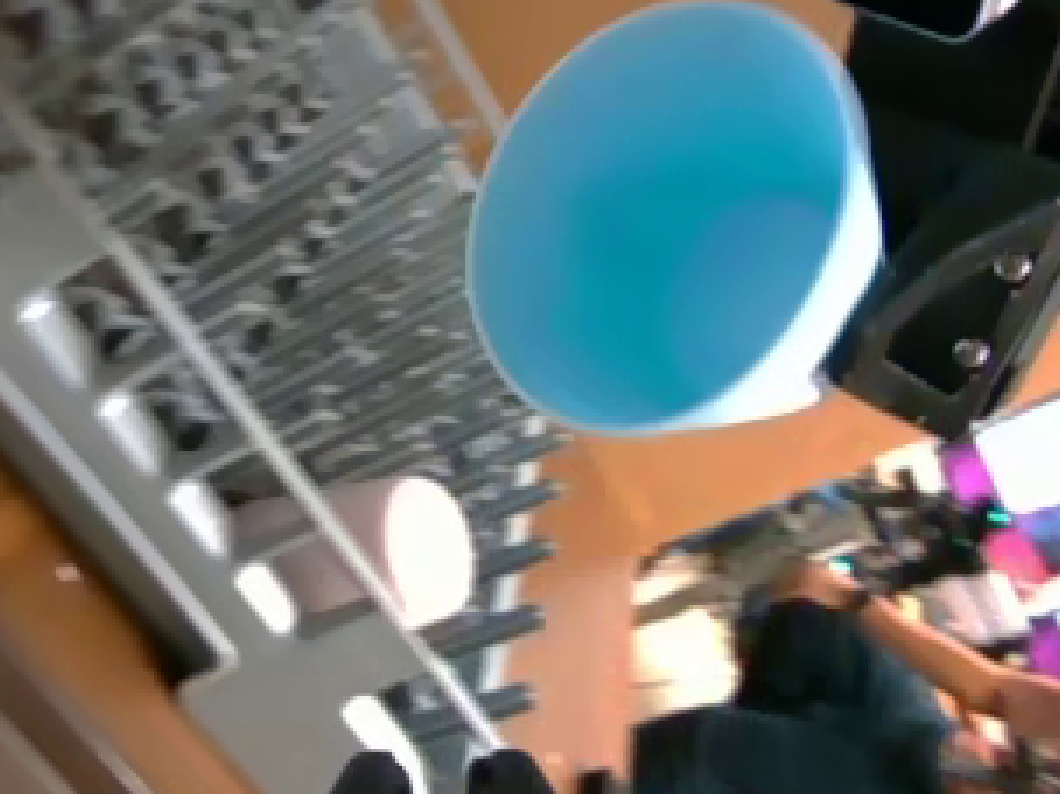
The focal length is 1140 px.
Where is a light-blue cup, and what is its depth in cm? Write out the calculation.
Position in the image: (694, 229)
Edges: (675, 5), (675, 428)
Span in pixels = 428 - 5 = 423 px
Actual span: about 7.5 cm
Distance = focal length * actual span / span in pixels = 1140 * 7.5 / 423 = 20.2 cm
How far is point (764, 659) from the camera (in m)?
2.137
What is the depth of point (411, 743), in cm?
45.0
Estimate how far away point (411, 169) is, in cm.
76.6
